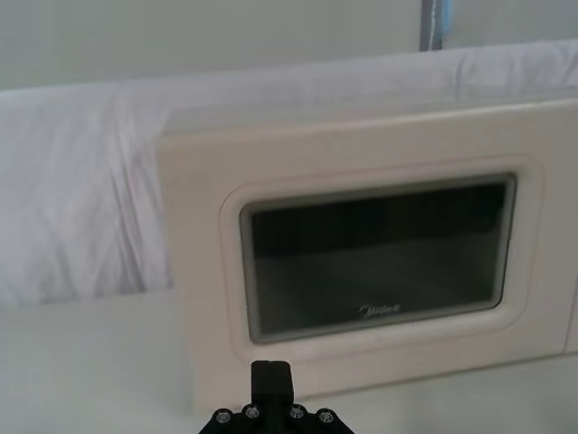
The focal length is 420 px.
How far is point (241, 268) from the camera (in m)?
0.33
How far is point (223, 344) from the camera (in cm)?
34.4
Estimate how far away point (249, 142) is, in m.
0.29
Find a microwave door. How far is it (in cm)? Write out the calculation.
Location: (380, 256)
Edge pixels: (245, 274), (507, 245)
Apparent span = √((507 - 245)² + (274 - 245)²) = 264 px
Real span ≈ 22.7 cm
Distance = focal length × real span / apparent span = 420 × 22.7 / 264 = 36.1 cm
